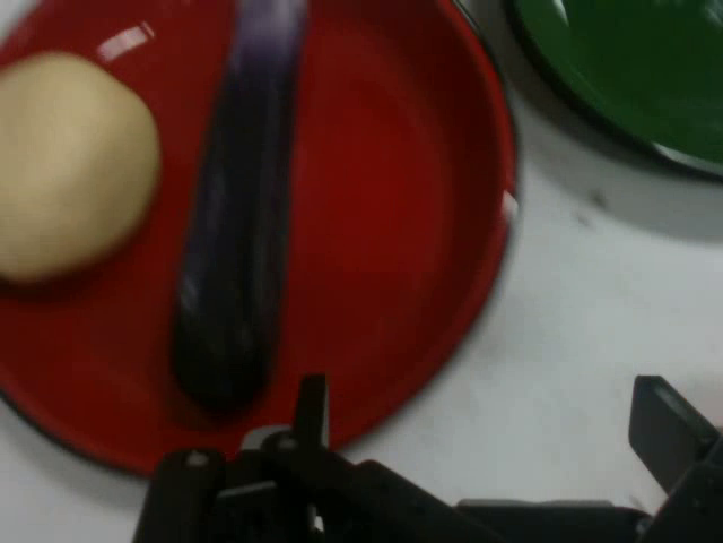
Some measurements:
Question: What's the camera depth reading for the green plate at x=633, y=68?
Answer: about 30.6 centimetres

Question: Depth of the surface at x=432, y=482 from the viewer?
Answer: about 27.4 centimetres

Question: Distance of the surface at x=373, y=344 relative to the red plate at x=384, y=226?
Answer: about 5.3 centimetres

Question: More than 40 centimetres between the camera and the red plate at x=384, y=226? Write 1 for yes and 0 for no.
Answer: 0

